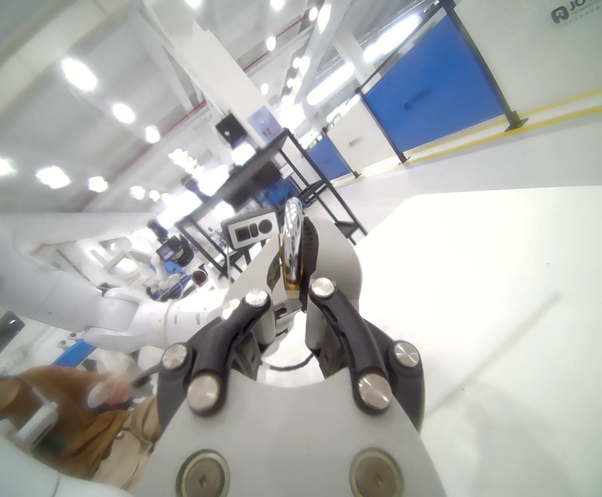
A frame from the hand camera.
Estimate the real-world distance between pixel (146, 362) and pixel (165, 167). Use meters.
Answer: 5.621 meters
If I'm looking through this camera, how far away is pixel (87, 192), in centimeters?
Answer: 483.6 centimeters
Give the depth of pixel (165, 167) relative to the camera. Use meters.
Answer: 5.548 meters
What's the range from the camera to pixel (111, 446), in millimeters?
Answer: 676 millimeters
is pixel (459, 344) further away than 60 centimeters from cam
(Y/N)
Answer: N
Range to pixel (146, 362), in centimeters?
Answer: 116.8 centimeters
